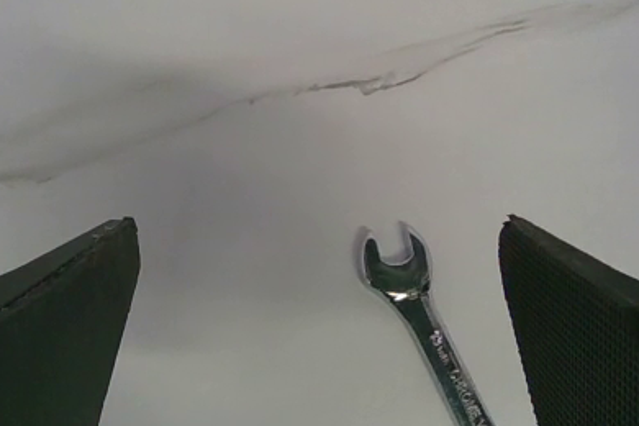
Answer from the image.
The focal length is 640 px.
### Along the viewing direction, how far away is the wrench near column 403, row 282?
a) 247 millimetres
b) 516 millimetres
a) 247 millimetres

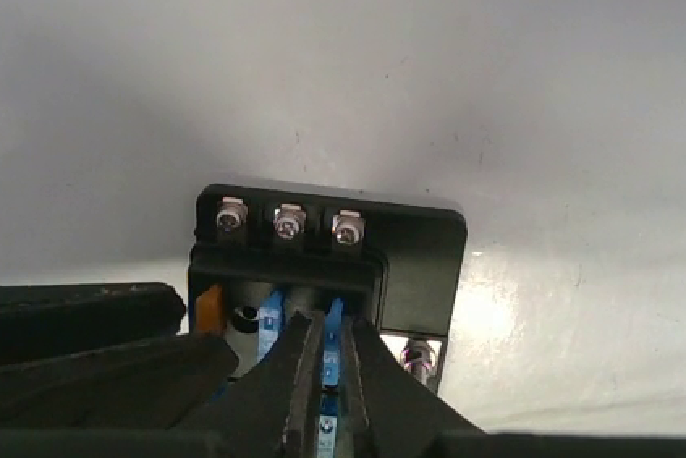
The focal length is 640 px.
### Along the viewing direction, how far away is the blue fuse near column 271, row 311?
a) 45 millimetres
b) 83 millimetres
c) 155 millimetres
c) 155 millimetres

